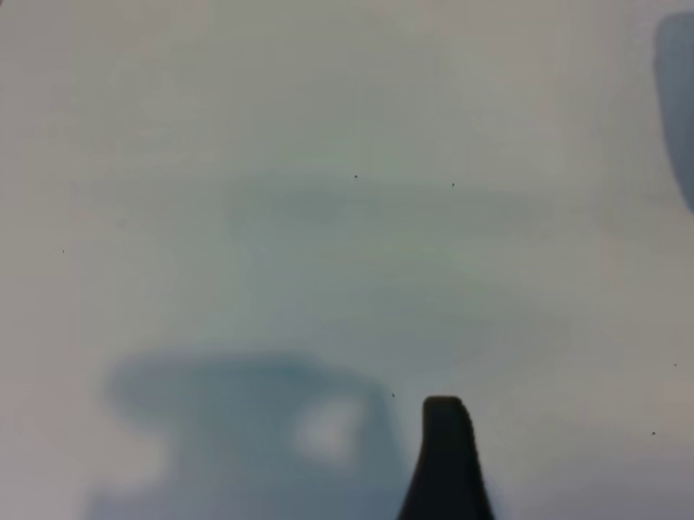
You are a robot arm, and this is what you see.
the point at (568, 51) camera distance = 341 mm
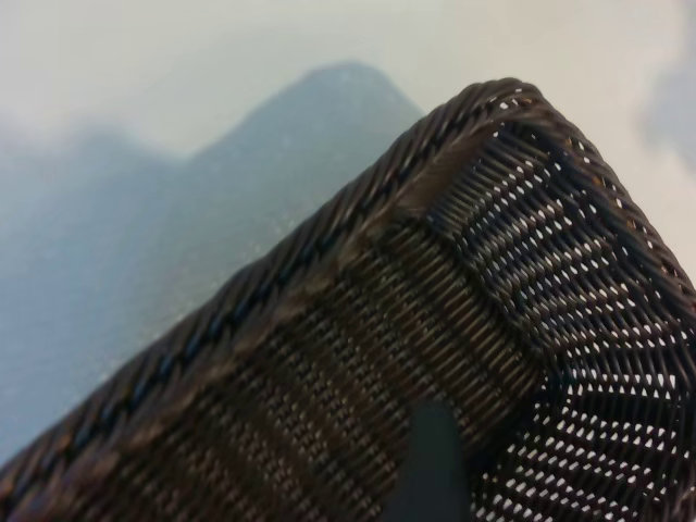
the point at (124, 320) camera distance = 216 mm
